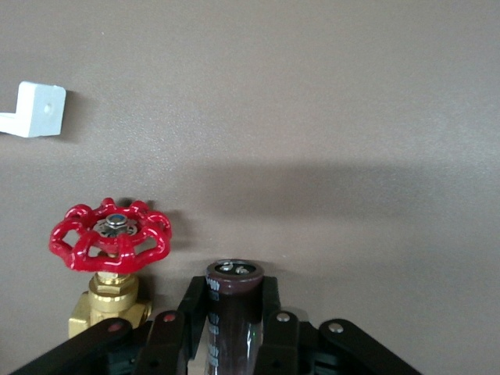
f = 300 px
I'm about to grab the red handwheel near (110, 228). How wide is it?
Something like 4.9 centimeters.

